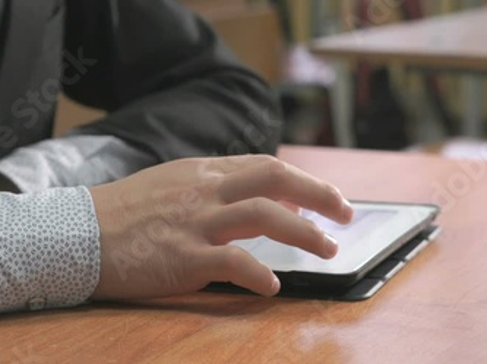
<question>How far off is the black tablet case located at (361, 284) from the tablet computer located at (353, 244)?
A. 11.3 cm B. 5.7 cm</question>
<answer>B. 5.7 cm</answer>
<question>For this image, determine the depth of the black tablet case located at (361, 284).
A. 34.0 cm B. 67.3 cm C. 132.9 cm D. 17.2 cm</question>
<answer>C. 132.9 cm</answer>
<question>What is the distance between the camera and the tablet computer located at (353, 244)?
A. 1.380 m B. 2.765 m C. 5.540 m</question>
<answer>A. 1.380 m</answer>
